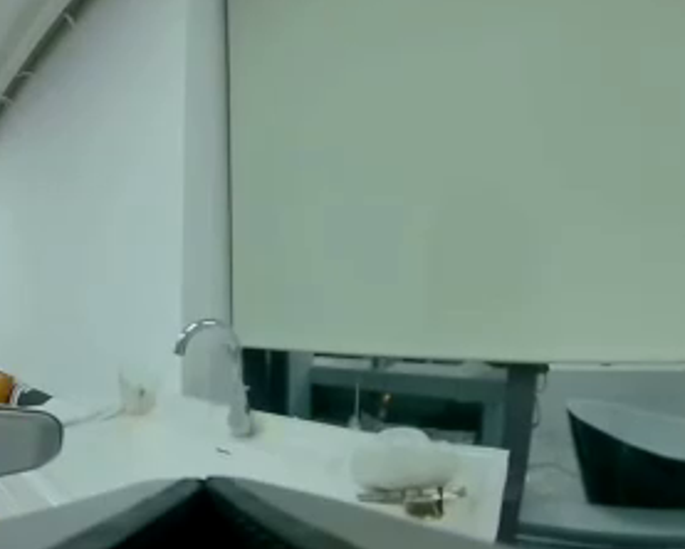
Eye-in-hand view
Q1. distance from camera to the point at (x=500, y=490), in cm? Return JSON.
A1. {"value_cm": 52.9}

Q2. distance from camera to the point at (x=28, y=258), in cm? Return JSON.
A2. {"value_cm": 143.8}

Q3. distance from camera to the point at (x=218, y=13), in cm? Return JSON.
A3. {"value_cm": 115.1}

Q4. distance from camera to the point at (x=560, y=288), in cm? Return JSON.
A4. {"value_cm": 74.4}

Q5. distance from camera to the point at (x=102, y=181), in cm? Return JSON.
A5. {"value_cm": 115.0}

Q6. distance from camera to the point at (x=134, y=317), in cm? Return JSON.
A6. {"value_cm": 101.1}

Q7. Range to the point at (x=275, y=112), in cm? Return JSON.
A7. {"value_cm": 104.5}

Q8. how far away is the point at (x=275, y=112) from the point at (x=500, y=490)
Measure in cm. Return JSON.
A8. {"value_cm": 103.5}

